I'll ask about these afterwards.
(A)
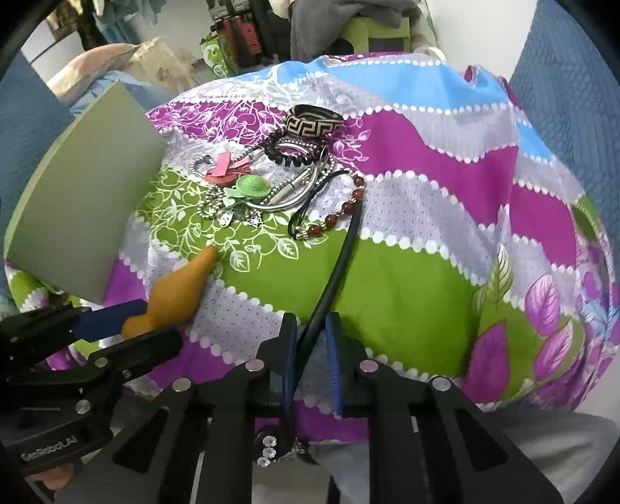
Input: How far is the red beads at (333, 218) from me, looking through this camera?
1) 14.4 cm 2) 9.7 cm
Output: 1)
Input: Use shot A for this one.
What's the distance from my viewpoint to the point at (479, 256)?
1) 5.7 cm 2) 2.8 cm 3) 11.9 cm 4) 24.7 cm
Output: 3)
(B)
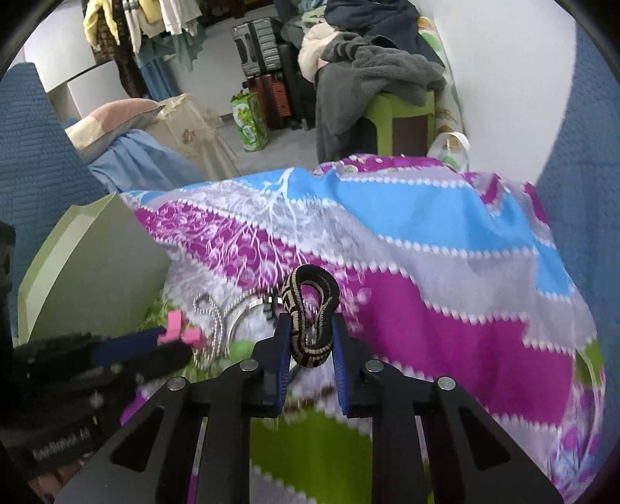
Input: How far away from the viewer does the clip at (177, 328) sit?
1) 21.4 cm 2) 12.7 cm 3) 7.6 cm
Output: 2)
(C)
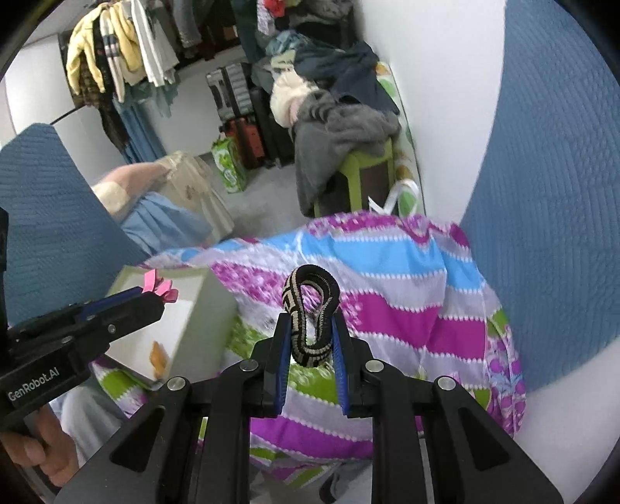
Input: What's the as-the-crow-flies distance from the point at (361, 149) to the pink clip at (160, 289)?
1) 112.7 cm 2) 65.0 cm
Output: 2)
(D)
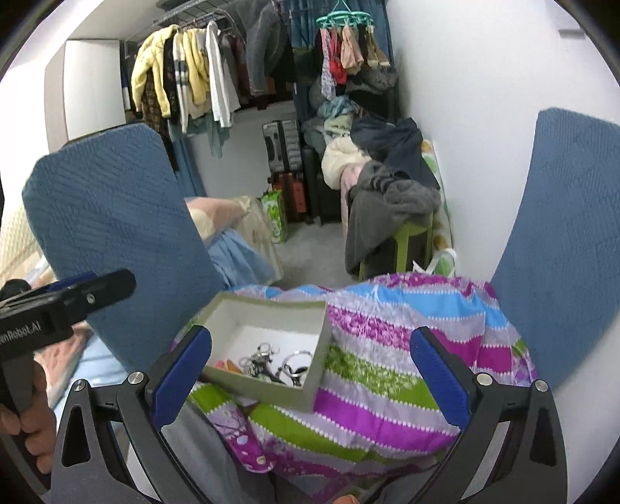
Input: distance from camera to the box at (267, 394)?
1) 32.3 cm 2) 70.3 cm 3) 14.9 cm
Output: 1)
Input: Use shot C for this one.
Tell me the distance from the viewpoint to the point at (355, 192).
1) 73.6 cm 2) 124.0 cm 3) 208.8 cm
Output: 1)
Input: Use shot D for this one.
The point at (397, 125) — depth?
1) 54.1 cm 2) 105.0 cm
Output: 2)
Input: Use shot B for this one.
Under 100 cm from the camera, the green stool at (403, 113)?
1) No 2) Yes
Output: 2)
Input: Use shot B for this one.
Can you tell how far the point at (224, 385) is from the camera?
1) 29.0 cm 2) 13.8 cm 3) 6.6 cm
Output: 3)
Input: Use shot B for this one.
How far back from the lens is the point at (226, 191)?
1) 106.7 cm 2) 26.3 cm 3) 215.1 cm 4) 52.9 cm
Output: 2)
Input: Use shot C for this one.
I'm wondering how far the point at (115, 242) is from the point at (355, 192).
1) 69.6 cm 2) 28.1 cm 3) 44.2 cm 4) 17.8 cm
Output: 1)
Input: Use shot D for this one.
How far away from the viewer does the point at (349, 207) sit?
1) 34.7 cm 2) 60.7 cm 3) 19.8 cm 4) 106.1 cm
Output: 4)
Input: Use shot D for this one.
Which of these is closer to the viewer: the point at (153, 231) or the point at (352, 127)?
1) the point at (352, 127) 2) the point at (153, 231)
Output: 2)
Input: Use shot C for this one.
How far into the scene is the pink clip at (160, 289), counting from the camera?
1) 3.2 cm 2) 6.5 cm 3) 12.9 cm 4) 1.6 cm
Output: 3)
